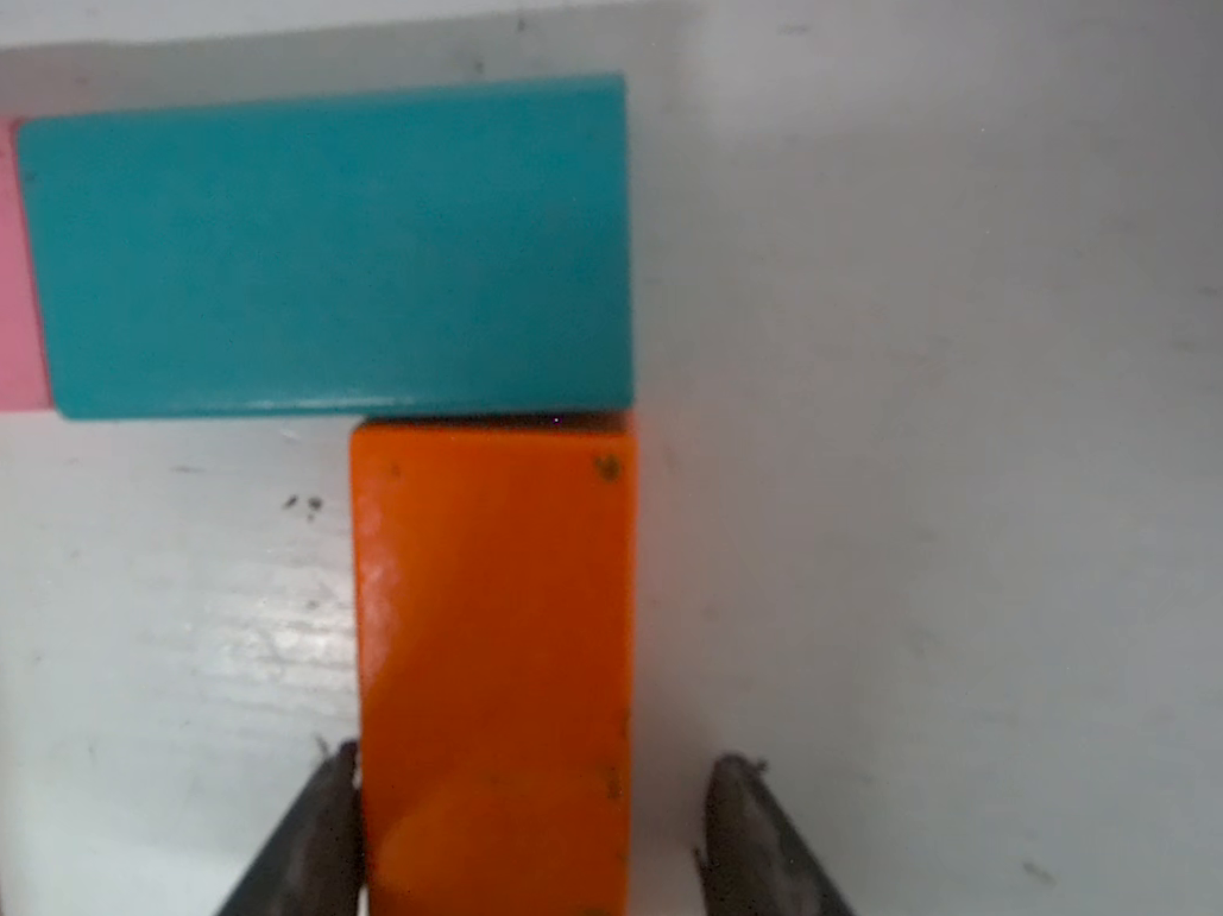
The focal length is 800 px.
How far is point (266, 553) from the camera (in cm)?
9.9
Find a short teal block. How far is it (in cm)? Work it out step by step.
Position in the image: (371, 250)
Edge pixels: (35, 264), (627, 242)
Span in pixels = √((627 - 35)² + (264 - 242)²) = 592 px
Physical span ≈ 5.9 cm
Distance from the camera = focal length × physical span / span in pixels = 800 × 5.9 / 592 = 8.0 cm
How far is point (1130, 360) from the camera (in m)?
0.083
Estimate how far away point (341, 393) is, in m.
0.081
